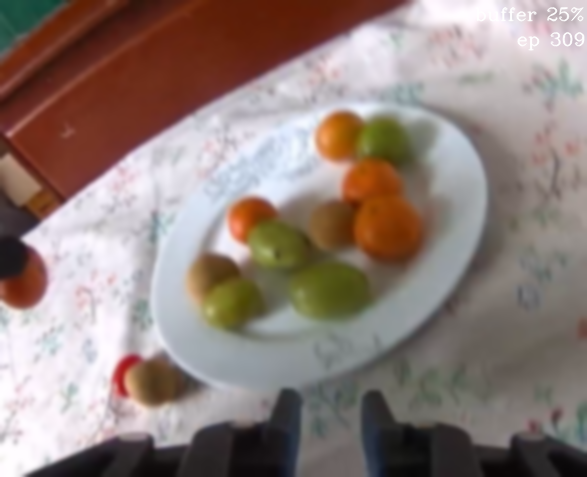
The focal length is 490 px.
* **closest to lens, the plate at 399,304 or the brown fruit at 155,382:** the plate
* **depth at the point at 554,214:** 0.22 m
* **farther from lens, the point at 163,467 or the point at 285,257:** the point at 285,257
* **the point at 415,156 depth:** 0.28 m
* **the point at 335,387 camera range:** 0.22 m
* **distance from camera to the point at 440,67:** 0.34 m
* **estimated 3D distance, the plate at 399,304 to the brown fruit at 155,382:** 0.13 m
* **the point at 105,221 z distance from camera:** 0.43 m
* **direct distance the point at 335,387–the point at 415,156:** 0.14 m
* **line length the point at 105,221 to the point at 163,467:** 0.37 m
